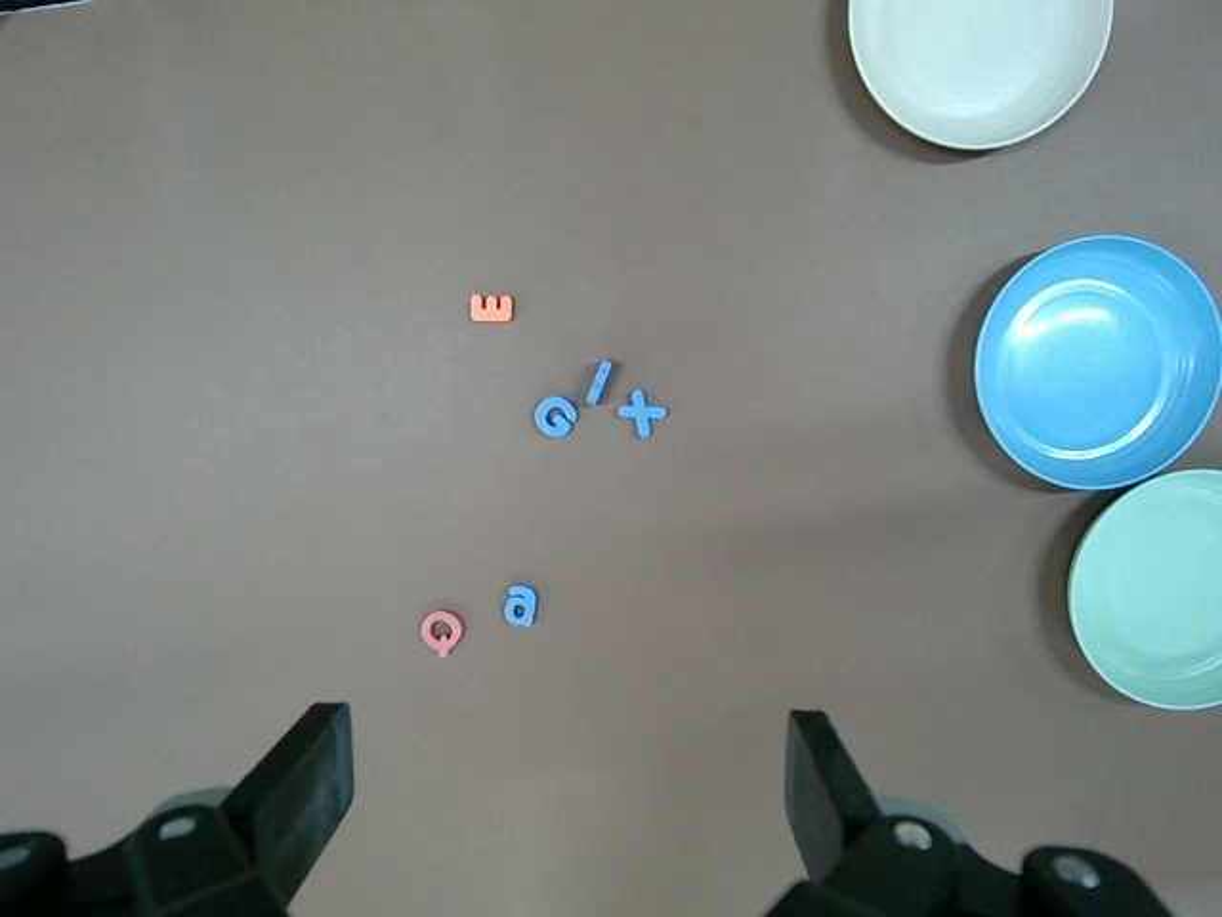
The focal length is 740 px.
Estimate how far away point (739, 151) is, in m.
0.583
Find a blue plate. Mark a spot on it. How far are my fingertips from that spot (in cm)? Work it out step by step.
Where the fingertips would meet: at (570, 746), depth ≈ 16.4 cm
Blue plate: at (1100, 339), depth ≈ 59.5 cm
Forward = object depth - fingertip depth = 59.5 - 16.4 = 43.1 cm
Right of the fingertips ≈ 40.2 cm
Down from the fingertips ≈ -16.6 cm
Straight-line distance = √(forward² + right² + down²) = √(43.1² + 40.2² + (-16.6)²) = 61.2 cm
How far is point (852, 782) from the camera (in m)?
0.122
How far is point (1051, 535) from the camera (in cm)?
61.4
